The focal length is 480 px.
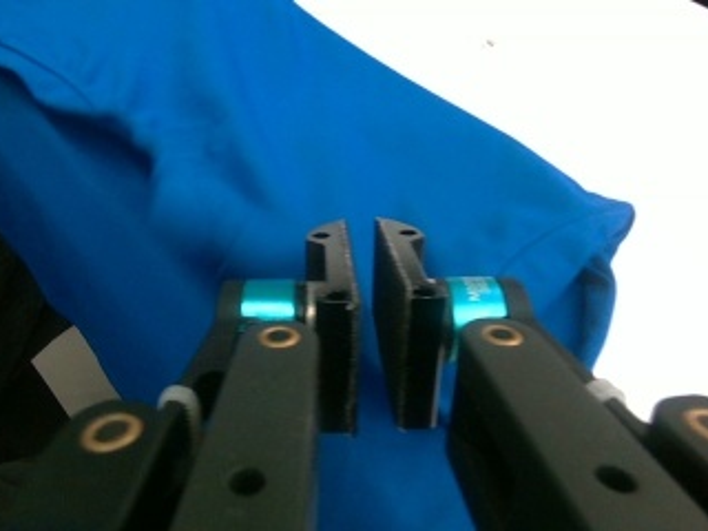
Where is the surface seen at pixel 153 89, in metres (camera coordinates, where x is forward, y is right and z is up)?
(0.181, -0.078, 0.069)

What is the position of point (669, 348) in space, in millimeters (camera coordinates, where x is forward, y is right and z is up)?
(178, 110, -29)

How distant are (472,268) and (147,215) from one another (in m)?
0.112

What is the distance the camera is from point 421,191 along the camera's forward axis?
192mm

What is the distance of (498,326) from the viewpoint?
76mm

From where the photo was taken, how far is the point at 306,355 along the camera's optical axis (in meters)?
0.068

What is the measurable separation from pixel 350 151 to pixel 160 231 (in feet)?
0.277

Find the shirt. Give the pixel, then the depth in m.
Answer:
[231,142], 0.173 m

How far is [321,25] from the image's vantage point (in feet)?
0.774

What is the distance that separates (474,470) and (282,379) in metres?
0.031

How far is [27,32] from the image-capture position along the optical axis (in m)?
0.179

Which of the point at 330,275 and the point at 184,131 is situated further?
the point at 184,131

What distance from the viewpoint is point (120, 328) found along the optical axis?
0.484ft

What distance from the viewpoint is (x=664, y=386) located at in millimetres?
169

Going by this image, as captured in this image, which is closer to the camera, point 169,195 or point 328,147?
point 169,195

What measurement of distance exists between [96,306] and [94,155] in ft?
0.181

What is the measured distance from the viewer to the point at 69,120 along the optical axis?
16.8 centimetres

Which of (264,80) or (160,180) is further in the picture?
(264,80)
